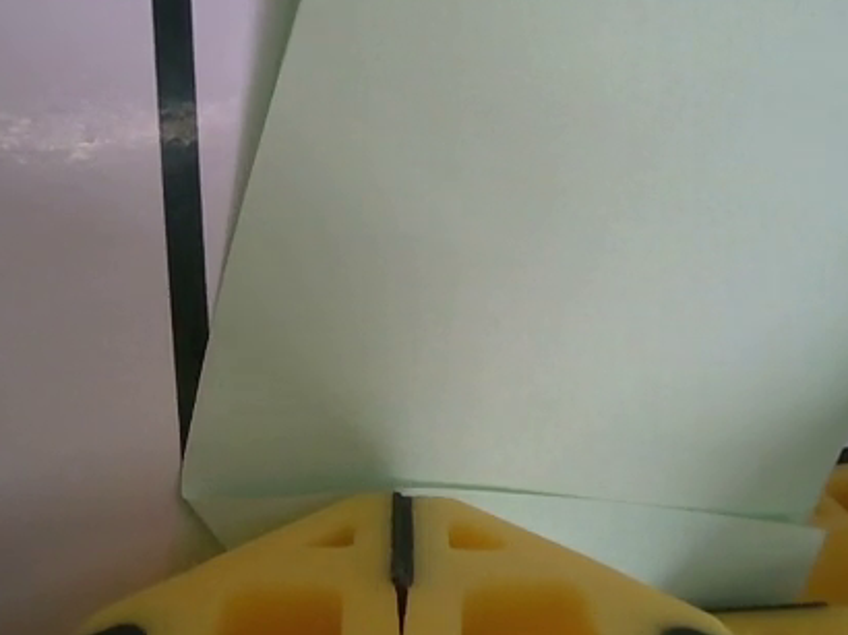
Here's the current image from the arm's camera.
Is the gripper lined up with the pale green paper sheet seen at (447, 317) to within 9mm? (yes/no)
No
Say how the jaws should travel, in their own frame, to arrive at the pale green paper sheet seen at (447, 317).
5mm to the right; 22mm up; 13mm forward
